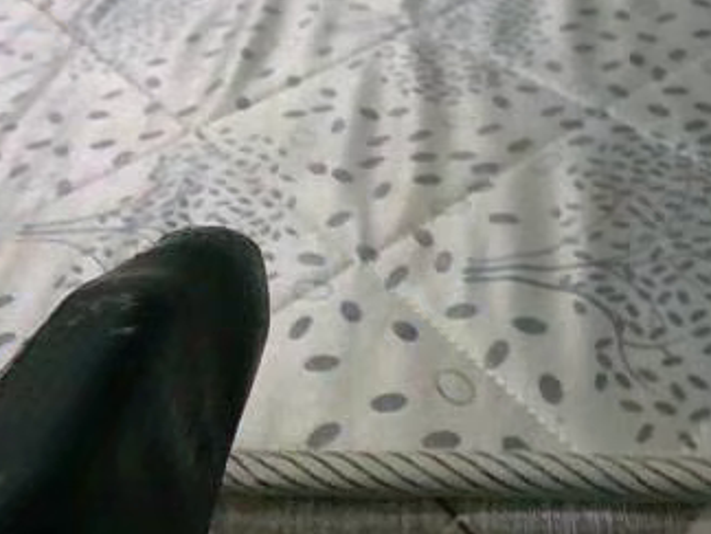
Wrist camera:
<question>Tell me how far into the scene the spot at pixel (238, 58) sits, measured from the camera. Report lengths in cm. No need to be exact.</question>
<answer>Around 36 centimetres.</answer>
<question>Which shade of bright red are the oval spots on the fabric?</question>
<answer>The spots are grey, not red.</answer>
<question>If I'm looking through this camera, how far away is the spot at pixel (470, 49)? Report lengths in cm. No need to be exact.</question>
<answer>Around 34 centimetres.</answer>
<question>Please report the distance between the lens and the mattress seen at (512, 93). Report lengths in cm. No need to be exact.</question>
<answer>Around 31 centimetres.</answer>
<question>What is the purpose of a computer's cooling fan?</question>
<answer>To prevent components from overheating.</answer>
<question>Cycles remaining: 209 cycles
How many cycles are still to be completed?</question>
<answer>There are 209 cycles remaining.</answer>
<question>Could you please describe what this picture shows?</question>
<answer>The picture shows a dark, rounded object in front of a pale quilted surface patterned with grey oval spots and branching lines, with a striped trim along its edge.</answer>
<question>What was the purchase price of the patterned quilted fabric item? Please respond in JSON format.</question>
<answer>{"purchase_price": null, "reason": "The price cannot be determined from the photo."}</answer>
